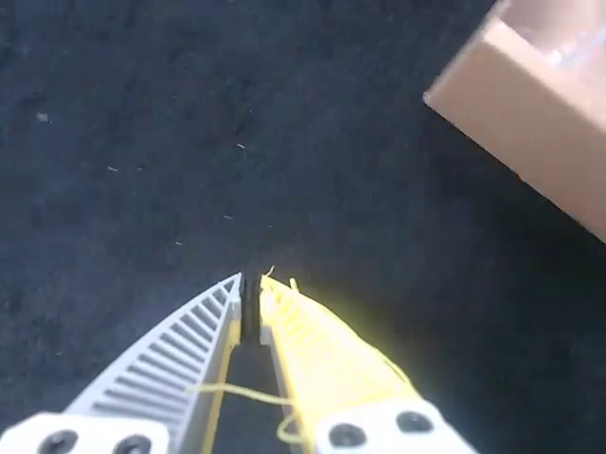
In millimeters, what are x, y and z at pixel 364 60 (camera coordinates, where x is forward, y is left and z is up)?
(178, -30, 66)

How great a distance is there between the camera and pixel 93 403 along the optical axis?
8.0 centimetres

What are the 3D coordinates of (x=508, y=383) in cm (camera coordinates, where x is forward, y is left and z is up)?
(16.1, -8.1, -6.1)

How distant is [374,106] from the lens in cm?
17.5

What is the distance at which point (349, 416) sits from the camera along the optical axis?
0.074 meters

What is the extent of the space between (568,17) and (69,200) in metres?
0.219

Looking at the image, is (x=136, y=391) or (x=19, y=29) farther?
(x=19, y=29)

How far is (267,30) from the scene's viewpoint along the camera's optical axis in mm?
180

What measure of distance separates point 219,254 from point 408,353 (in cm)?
8.1

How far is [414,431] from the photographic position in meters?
0.075

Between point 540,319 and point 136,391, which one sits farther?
point 540,319

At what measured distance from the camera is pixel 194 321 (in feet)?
0.349

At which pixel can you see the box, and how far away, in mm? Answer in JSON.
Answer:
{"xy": [530, 114], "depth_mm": 140}

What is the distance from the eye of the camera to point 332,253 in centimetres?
16.6

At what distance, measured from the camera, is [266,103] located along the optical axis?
17.4cm

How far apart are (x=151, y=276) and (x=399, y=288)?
95 millimetres

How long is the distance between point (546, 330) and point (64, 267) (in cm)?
18.5
